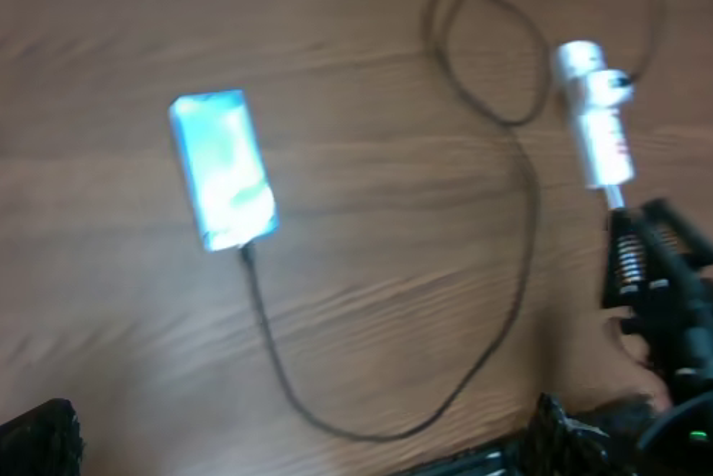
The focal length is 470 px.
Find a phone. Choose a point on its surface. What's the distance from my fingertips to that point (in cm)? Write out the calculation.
Where the fingertips would meet: at (305, 426), depth ≈ 9.5 cm
Phone: at (232, 201), depth ≈ 47.8 cm
Ahead = object depth − fingertip depth = 47.8 − 9.5 = 38.3 cm
Right of the fingertips ≈ -7.8 cm
Down from the fingertips ≈ -9.4 cm
Straight-line distance = √(ahead² + right² + down²) = √(38.3² + (-7.8)² + (-9.4)²) = 40.2 cm
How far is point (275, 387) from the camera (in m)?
0.472
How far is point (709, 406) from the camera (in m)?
0.375
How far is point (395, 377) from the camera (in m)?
0.517
